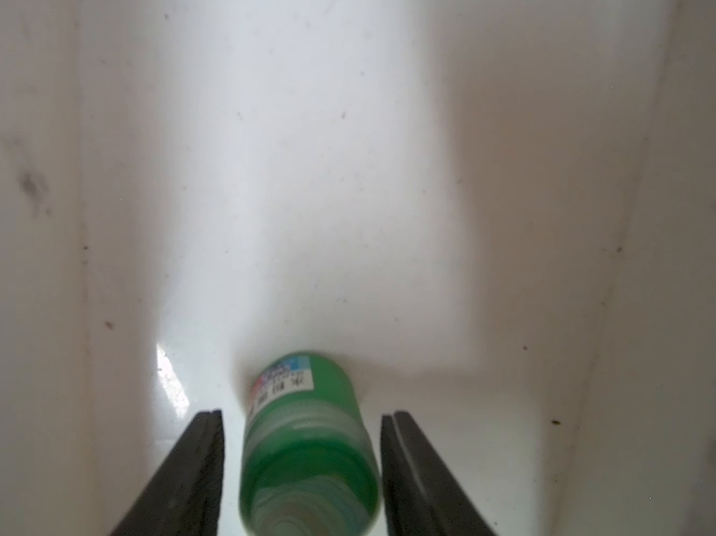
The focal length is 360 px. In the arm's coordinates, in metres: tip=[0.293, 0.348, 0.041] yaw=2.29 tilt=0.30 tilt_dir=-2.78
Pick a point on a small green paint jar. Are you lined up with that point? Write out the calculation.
Small green paint jar: at (308, 464)
Where the gripper would land: (311, 434)
Error right in the image: about -0.002 m
Error up in the image: about 0.003 m
Image right, in the arm's axes = (cos(yaw), sin(yaw)) = (cos(2.29), sin(2.29)) = (-0.659, 0.752)
Image up, in the arm's axes = (-sin(yaw), cos(yaw)) = (-0.752, -0.659)
Move = error right * image right + error up * image up = -0.002 * (-0.659, 0.752) + 0.003 * (-0.752, -0.659) = (-0.001, -0.003) m
Target = tip + move = (0.293, 0.348) + (-0.001, -0.003) = (0.292, 0.345) m
Length of the move = sqrt((-0.001)^2 + (-0.003)^2) = 0.003 m
Lined up (within 0.02 m)? 0.003 < 0.02, so yes
